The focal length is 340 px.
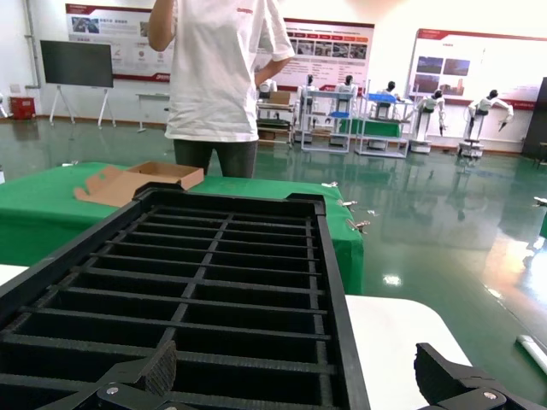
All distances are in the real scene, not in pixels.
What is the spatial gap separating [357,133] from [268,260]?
5.925m

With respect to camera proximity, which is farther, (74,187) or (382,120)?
(382,120)

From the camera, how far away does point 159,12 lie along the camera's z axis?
3.724 ft

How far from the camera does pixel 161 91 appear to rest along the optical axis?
283.40 inches

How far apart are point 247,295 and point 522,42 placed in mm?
8001

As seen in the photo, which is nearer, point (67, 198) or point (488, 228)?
point (67, 198)

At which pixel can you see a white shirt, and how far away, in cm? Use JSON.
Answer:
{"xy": [217, 77], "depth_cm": 128.0}

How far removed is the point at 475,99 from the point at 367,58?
7.374 ft

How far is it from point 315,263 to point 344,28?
6876mm

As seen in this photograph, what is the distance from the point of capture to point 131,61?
7.009m

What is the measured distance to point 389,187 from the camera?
13.750 feet

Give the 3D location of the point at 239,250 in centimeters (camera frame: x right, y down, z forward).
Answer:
(-5.2, 6.3, 48.7)

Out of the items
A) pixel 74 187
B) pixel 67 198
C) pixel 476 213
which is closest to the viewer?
pixel 67 198

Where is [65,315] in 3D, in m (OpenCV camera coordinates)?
(-0.199, 0.103, 0.314)

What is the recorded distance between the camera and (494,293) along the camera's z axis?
6.659 feet

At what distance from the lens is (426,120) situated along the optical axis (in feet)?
20.444

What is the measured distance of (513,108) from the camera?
6429 mm

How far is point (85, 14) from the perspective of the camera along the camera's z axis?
6719 millimetres
